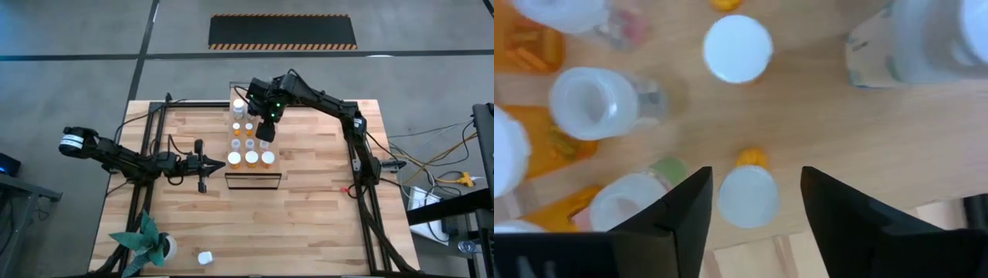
Please find the distance between the white cap seen at <747, 192> and the gripper's fingertips. Measure in inches. Reply in plain English.
Answer: roughly 0.6 inches
Figure out if the end effector must move up or down in its own image frame to point at the big white bottle seen at <926, 38>. Reply in plain English.
Answer: Should be up.
Exercise: find the lateral displacement from the fingertips to the big white bottle seen at <926, 38>. Measure in inches. Reply in plain English.
Answer: 2.2 inches right or so.
